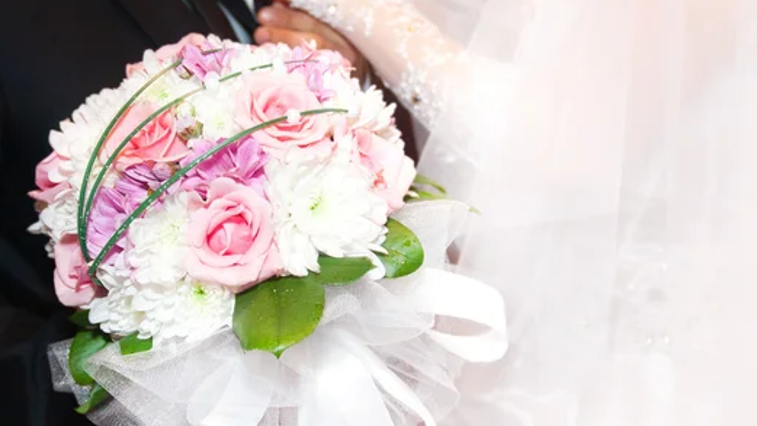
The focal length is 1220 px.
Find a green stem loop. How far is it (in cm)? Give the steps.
Position in the image: (182, 175)
Endpoints: (89, 268), (339, 108)
Size in the image = sqrt((339 - 89)^2 + (268 - 108)^2) = 297 px
Actual size: about 18.5 cm
Distance from the camera = focal length * actual size / size in the image = 1220 * 18.5 / 297 = 76.0 cm
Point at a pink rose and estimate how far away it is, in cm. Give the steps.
Position in the image: (231, 237)
Endpoints: (221, 179), (241, 290)
Size in the image = sqrt((241 - 221)^2 + (290 - 179)^2) = 113 px
Actual size: about 6.9 cm
Distance from the camera = focal length * actual size / size in the image = 1220 * 6.9 / 113 = 74.5 cm
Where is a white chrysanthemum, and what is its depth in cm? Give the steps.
Position in the image: (162, 308)
Endpoints: (90, 304), (233, 311)
Size in the image = sqrt((233 - 90)^2 + (311 - 304)^2) = 143 px
Actual size: about 9.0 cm
Distance from the camera = focal length * actual size / size in the image = 1220 * 9.0 / 143 = 76.8 cm
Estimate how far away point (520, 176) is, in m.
0.954
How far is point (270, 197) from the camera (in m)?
0.765
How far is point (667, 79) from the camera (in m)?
0.933
